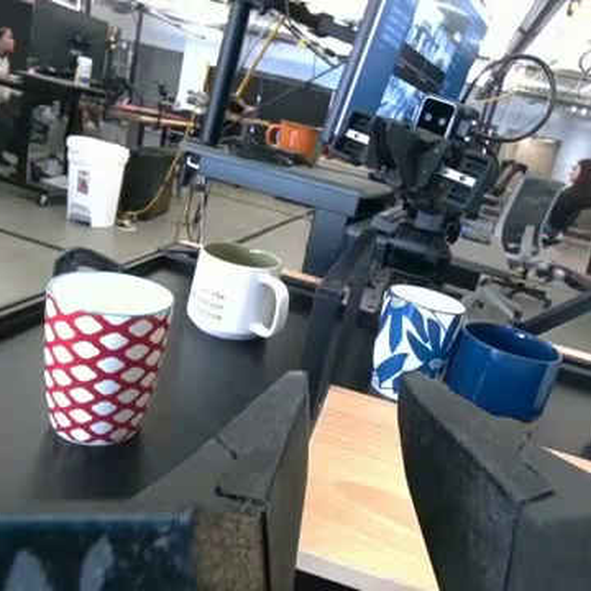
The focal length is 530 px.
**Applying a synthetic depth-of-field filter focused right near the lens, which would lose less detail, the pink-patterned mug near [107, 325] or the white handle?**
the pink-patterned mug

**A robot ignoring depth compares the image sizes of the white handle and the pink-patterned mug near [107, 325]. Would it overestimate or underestimate the true size of the pink-patterned mug near [107, 325] relative to the white handle?**
overestimate

**Measuring how far the patterned mug near [421, 319] is from the pink-patterned mug near [107, 325], with the tape's end hooked on the pink-patterned mug near [107, 325], which way does the tape run across the photo: right or left?**
right

**Suppose I flip the picture like a mirror. Where does the patterned mug near [421, 319] land relative to the pink-patterned mug near [107, 325]: right or left?**
left

